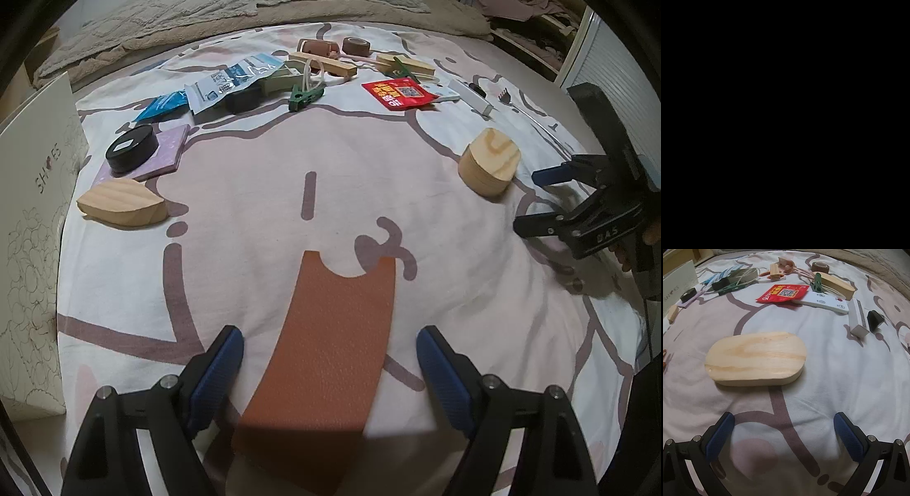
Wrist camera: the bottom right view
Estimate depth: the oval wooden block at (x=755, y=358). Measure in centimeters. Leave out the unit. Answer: 9.3
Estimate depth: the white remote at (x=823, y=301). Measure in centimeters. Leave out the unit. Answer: 13.9
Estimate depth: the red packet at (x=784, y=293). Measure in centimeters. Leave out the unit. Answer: 14.3
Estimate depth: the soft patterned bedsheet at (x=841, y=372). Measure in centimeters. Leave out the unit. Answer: 10.6
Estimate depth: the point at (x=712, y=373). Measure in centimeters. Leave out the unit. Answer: 8.9
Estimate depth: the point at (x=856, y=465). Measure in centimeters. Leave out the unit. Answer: 7.2
